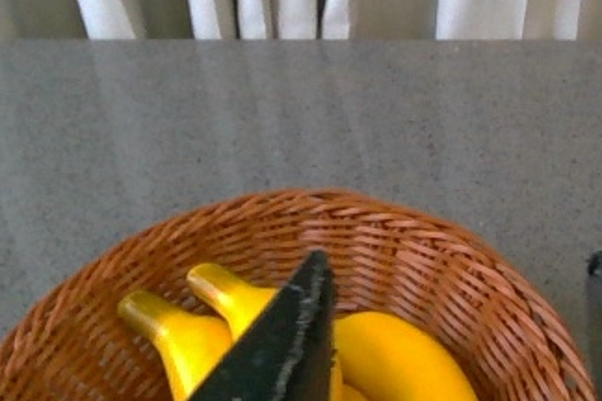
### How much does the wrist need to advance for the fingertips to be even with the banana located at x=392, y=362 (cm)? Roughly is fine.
14 cm

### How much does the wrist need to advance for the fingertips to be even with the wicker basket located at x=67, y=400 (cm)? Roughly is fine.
13 cm

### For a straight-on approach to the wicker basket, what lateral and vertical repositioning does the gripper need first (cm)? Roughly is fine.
left by 15 cm and down by 19 cm

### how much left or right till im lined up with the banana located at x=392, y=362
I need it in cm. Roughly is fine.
left by 1 cm

